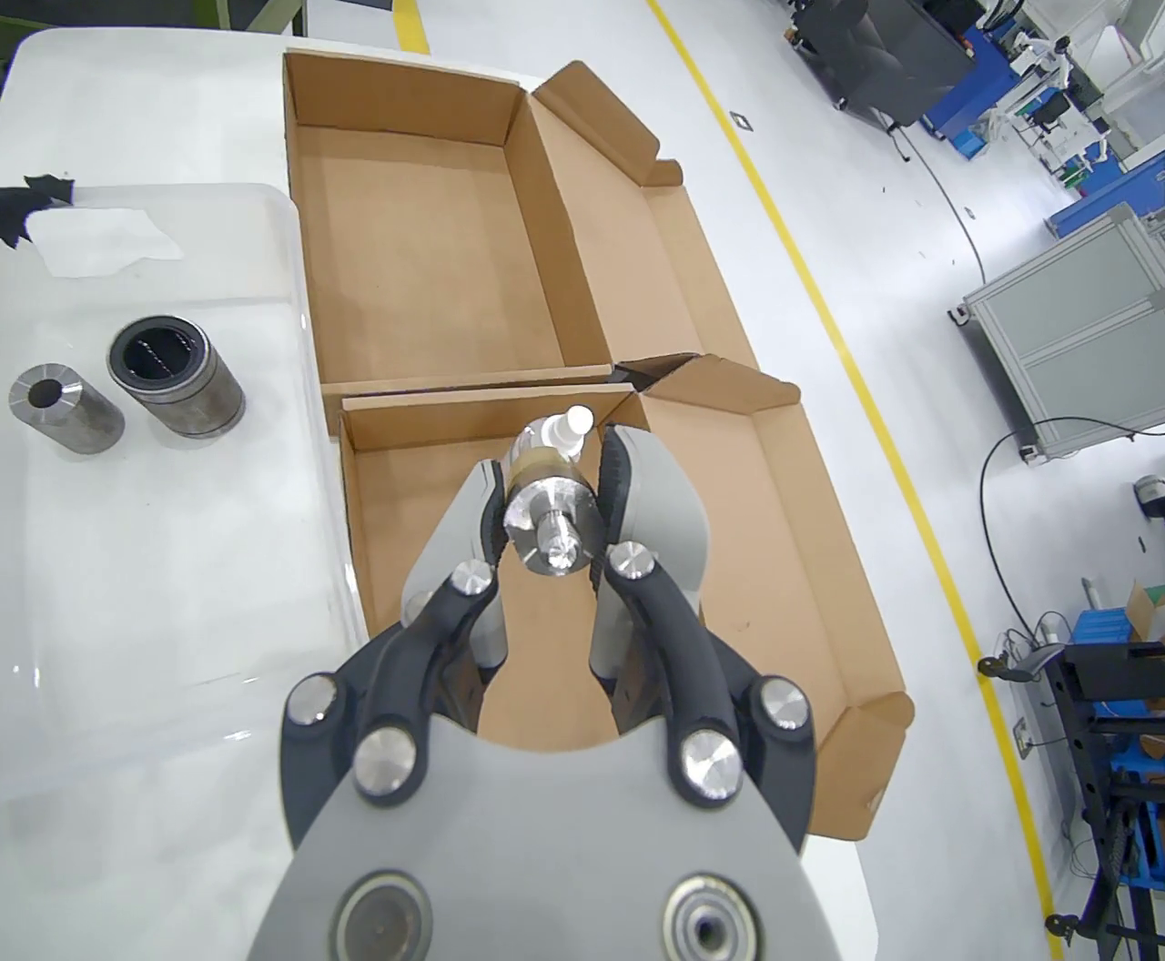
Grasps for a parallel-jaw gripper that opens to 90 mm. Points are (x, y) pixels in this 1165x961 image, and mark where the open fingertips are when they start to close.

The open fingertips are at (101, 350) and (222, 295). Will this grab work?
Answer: No

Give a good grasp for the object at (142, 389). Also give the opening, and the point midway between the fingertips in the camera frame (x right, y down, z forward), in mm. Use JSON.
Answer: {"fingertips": [[118, 410], [235, 348]], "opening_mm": 73, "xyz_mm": [-241, -53, 257]}

